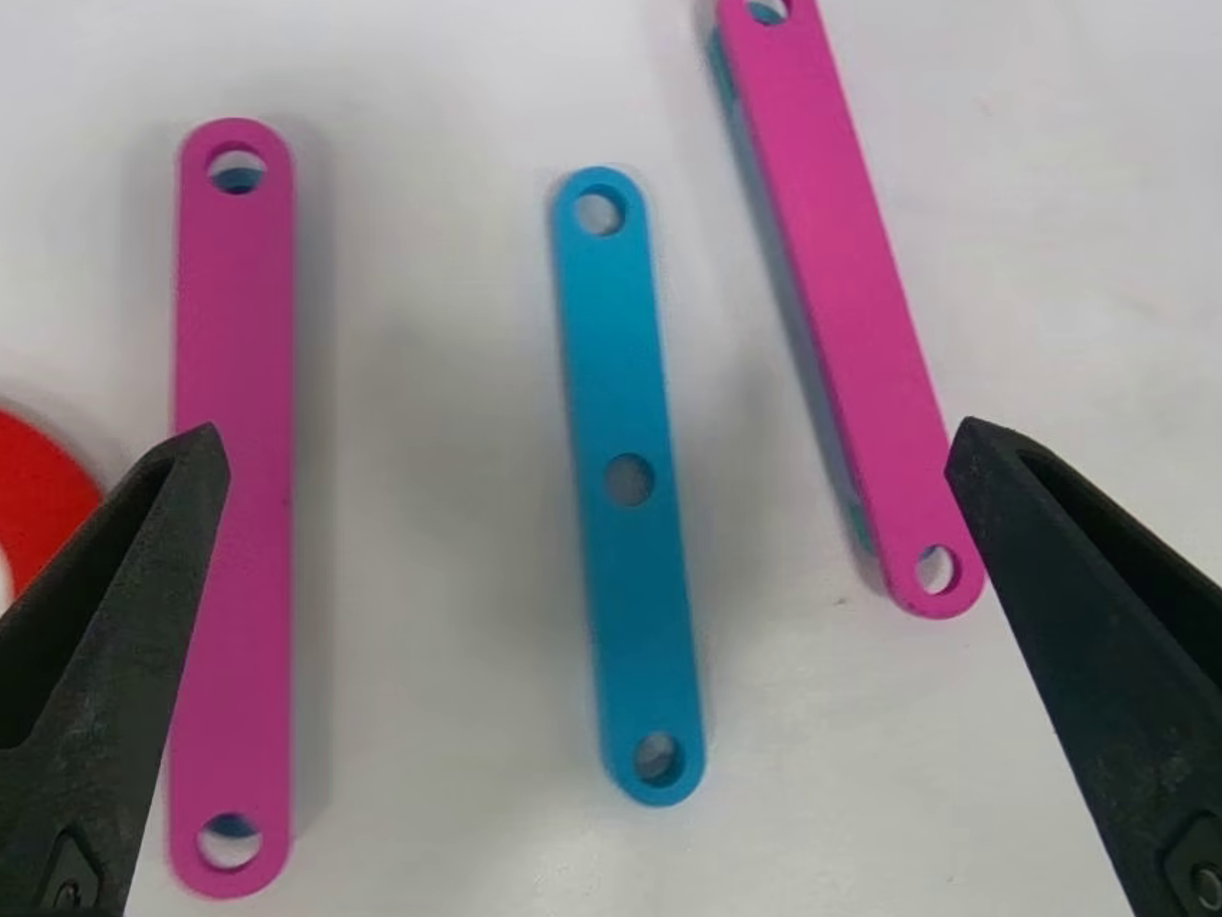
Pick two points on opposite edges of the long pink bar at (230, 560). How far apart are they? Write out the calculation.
Real size ≈ 13.1 cm
Edge pixels: (228, 897), (233, 119)
Size in pixels = √((233 − 228)² + (897 − 119)²) = 778 px
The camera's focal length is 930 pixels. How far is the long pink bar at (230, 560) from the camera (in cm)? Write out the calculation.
Distance from the camera = focal length × real size / size in pixels = 930 × 13.1 / 778 = 15.7 cm
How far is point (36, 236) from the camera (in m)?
0.163
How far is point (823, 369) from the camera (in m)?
0.175
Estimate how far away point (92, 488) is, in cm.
15.4
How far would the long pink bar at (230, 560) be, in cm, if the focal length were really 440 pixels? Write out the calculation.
Distance from the camera = focal length × real size / size in pixels = 440 × 13.1 / 778 = 7.4 cm
